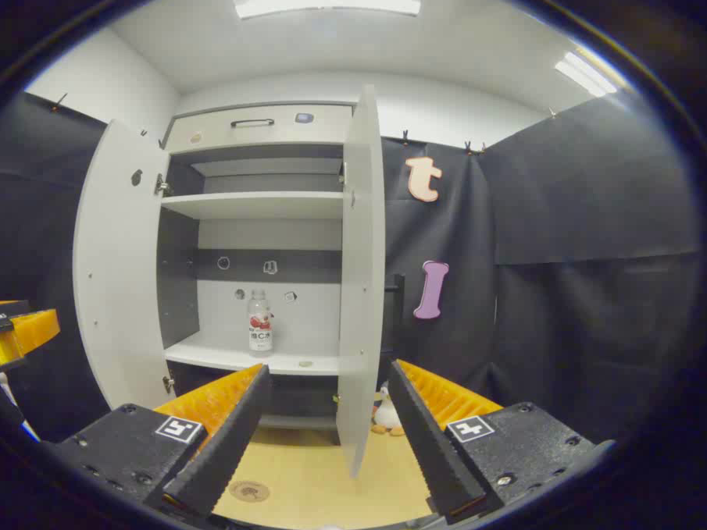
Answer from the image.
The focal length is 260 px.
If I'm looking through this camera, how far away is the surface at (269, 418)? Roughly is fine. ~54 cm
Tell me how far it is between the surface at (419, 124) and the surface at (373, 334). Roughly is fine. ~145 cm
In this image, is the surface at (390, 114) over 100 cm away from the camera? yes
how far apart the surface at (390, 114) and the surface at (417, 254)
Roughly is fine. ~95 cm
Give the depth of the surface at (419, 124) relative to the camera. Roughly is fine. ~123 cm
